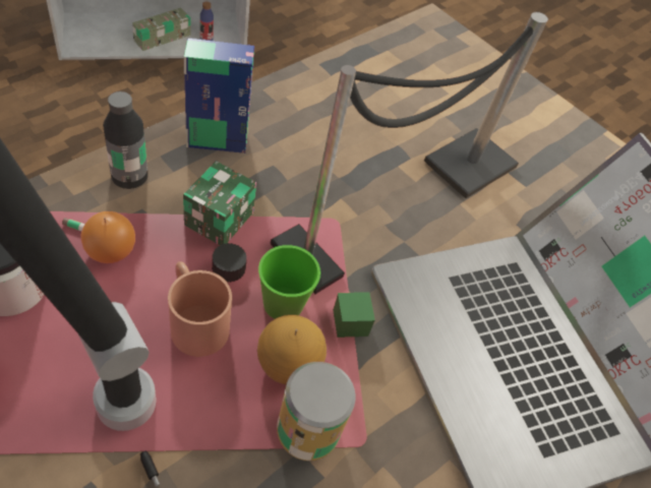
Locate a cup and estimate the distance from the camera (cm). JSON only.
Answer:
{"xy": [289, 279], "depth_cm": 88.0}

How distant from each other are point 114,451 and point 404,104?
73.9 centimetres

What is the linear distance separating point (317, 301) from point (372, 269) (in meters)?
0.093

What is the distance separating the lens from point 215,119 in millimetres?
977

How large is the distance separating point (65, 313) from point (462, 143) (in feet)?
2.428

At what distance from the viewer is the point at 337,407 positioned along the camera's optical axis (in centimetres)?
68.8

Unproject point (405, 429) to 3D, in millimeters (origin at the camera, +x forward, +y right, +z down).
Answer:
(805, 96, 223)

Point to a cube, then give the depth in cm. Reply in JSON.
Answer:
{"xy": [353, 314], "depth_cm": 83.8}

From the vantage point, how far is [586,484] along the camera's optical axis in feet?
2.581

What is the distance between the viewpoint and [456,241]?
99.2 centimetres

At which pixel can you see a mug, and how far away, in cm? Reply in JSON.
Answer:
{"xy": [198, 305], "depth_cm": 85.5}

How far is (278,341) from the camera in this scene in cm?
76.5

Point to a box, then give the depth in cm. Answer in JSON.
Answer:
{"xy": [217, 95], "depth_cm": 94.0}

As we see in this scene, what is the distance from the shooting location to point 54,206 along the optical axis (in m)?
0.920

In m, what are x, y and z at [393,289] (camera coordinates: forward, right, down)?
(0.909, 0.092, 0.062)

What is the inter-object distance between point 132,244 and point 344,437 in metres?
0.365

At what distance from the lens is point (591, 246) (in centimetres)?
91.2

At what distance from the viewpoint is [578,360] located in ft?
2.908
